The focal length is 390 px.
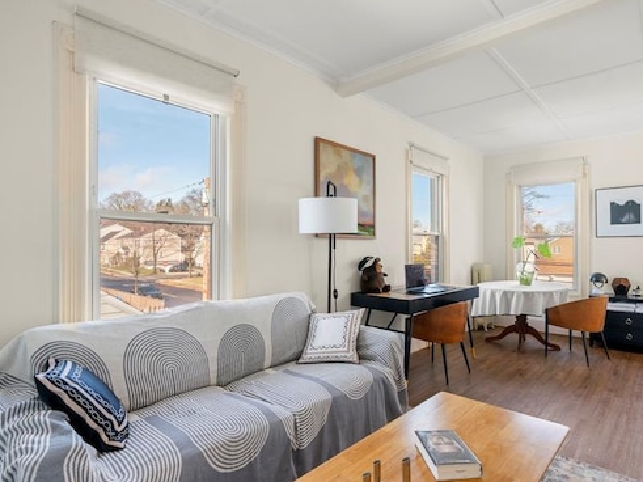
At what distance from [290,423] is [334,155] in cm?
234

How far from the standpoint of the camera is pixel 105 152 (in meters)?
2.28

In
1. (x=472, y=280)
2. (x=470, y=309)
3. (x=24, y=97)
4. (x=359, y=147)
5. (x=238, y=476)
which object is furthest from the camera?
(x=472, y=280)

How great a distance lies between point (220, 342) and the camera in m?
2.22

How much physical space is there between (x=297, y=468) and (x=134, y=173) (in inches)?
73.1

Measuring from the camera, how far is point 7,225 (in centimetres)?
192

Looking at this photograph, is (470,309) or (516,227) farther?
(516,227)

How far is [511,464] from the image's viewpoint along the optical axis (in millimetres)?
1332

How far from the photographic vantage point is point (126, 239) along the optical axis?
235 cm

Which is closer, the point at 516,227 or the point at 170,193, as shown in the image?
the point at 170,193

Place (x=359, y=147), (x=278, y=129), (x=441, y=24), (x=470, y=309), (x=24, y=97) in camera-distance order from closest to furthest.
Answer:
1. (x=24, y=97)
2. (x=441, y=24)
3. (x=278, y=129)
4. (x=359, y=147)
5. (x=470, y=309)

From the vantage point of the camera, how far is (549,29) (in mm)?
2509

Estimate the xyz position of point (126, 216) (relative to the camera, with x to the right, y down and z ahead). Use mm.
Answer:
(-1117, -139, 2323)

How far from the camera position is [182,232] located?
2.60 metres

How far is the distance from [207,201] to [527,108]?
3323 mm

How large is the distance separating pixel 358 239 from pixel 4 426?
9.15ft

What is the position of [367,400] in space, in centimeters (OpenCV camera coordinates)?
(26, 89, 216)

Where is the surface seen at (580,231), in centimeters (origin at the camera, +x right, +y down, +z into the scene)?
(343, -13, 490)

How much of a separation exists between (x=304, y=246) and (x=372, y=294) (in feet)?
2.63

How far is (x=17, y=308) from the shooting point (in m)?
1.96

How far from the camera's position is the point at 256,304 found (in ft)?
8.30

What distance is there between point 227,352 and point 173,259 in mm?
736
